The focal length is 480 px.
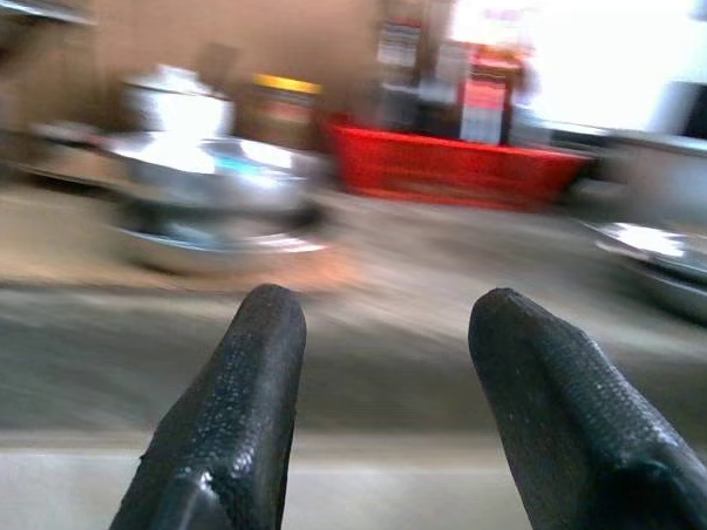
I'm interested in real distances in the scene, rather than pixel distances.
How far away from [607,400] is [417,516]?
0.995ft

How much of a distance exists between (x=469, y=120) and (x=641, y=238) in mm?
274

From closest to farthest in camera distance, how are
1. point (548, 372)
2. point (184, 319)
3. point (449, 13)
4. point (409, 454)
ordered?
point (548, 372) → point (184, 319) → point (409, 454) → point (449, 13)

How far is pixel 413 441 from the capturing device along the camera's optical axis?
0.973ft

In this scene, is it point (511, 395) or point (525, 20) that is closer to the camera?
point (511, 395)

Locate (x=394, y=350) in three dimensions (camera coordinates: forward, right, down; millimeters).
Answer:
(269, 23, 48)

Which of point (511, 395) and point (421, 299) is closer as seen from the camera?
point (511, 395)

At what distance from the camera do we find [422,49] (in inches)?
23.45

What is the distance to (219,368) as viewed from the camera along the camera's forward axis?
6.8cm

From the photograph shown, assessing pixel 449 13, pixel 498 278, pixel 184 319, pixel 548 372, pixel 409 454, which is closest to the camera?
pixel 548 372

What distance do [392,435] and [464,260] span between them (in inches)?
6.73

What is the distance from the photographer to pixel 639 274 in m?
0.389

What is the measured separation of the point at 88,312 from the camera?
0.244m

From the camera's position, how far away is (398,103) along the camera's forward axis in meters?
0.580

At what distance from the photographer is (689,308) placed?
35.5cm

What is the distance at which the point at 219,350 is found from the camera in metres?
0.074

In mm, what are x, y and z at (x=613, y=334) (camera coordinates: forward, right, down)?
(308, 167, 45)

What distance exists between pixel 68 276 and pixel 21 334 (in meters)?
0.040

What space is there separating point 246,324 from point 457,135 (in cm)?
58.1

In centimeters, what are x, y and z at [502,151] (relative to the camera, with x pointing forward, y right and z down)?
(58.1, 18.0, -13.7)

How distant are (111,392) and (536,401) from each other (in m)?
0.244

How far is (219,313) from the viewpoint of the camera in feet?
0.852

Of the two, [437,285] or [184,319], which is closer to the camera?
[184,319]
